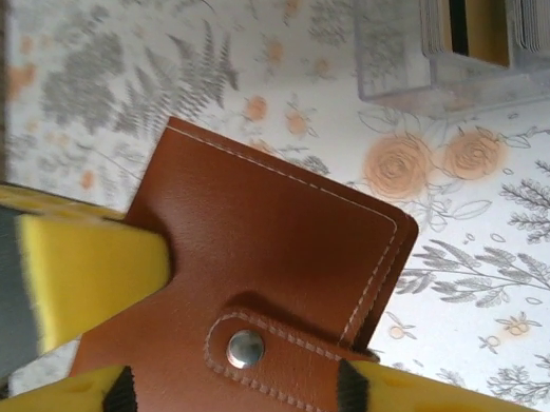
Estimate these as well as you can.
[request] How far is it from the fingertips to the holder near (270, 257) in inches?
[reply] 1.4
[request] In the end effector frame, what up/down move lines me up with the credit cards near (466, 20) in inches? Positive means up.
[reply] +3.1
[request] The credit cards near (466, 20) are on the left or the right of the end effector?
[reply] right
[request] How far ahead of the fingertips, along the gripper's axis, is the credit cards near (466, 20) in inches?
[reply] 5.6
